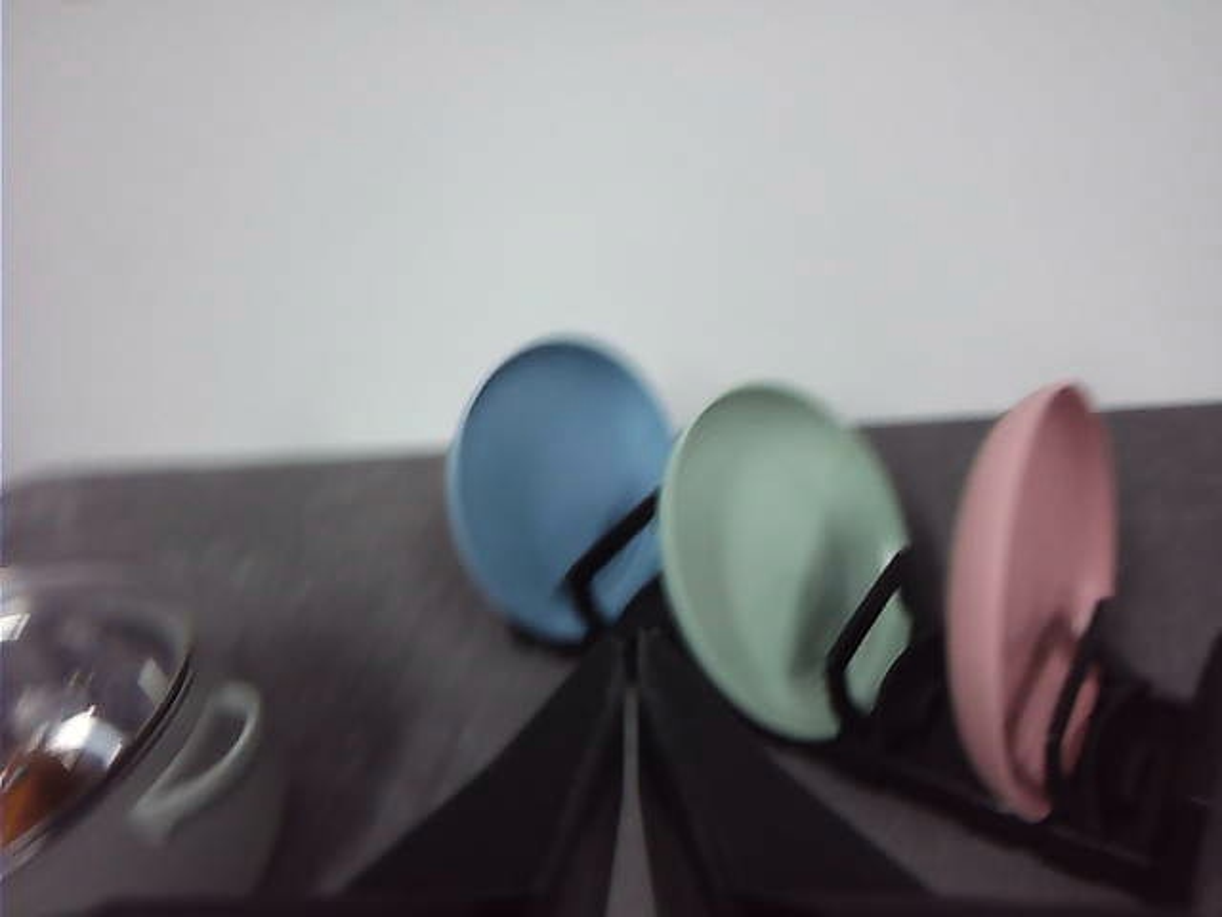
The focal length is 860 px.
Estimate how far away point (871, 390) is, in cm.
76.8
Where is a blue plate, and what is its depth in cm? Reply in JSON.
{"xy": [562, 444], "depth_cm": 58.4}
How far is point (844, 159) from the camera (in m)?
0.673
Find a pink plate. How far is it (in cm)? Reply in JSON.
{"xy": [1033, 554], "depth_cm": 44.0}
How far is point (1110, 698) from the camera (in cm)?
45.3
